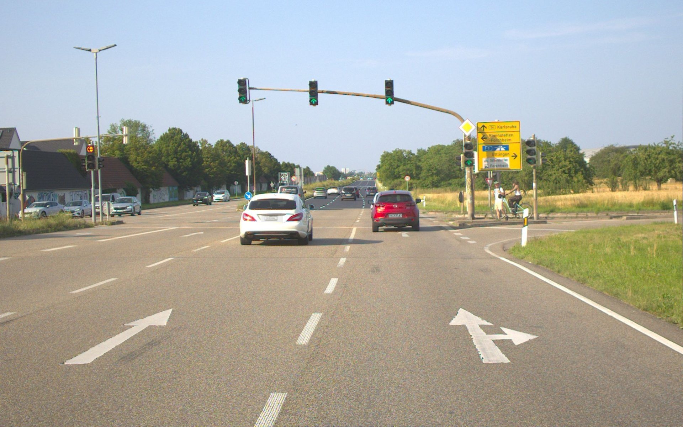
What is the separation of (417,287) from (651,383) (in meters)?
8.85

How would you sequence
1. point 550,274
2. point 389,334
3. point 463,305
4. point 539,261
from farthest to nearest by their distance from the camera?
point 539,261 > point 550,274 > point 463,305 > point 389,334

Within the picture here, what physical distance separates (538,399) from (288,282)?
35.8 feet

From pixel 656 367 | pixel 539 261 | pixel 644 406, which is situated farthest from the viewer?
pixel 539 261

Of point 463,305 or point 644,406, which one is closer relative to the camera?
point 644,406

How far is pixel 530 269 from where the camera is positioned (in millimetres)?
22101

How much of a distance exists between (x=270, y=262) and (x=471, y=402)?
1626 cm

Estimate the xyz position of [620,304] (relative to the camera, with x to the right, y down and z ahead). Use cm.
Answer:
(365, 122, 1578)

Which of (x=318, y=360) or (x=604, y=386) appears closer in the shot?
(x=604, y=386)

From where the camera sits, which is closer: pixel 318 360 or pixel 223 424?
pixel 223 424

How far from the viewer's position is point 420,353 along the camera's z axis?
11220 mm

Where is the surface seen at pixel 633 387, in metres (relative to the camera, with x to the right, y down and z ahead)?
(2.23, 1.34, 9.25)

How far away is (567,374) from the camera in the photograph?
32.1 ft

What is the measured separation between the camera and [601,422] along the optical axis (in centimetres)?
788

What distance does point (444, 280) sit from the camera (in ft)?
64.1

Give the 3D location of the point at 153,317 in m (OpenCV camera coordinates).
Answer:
(-2.18, 1.26, 14.33)

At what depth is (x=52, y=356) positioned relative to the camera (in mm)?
10981

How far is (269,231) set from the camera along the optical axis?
32.0 m

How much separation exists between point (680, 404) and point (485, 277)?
1180 centimetres

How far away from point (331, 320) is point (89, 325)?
107 inches

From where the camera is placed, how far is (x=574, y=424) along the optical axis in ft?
25.6

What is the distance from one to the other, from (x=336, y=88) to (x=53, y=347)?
44656 millimetres

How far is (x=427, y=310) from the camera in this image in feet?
49.4
